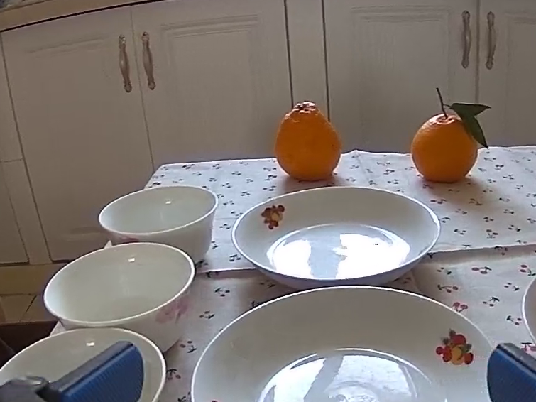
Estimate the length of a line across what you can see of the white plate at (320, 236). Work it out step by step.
Actual span: about 17.7 cm
Edges: (233, 242), (439, 230)
Span in pixels = sqrt((439 - 233)^2 + (242 - 230)^2) = 206 px
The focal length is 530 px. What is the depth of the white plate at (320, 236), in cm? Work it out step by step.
Distance = focal length * actual span / span in pixels = 530 * 17.7 / 206 = 45.5 cm
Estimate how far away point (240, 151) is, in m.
1.311
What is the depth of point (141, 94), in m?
1.231
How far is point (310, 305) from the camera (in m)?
0.363
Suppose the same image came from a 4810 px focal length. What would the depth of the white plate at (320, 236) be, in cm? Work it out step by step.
Distance = focal length * actual span / span in pixels = 4810 * 17.7 / 206 = 413.3 cm
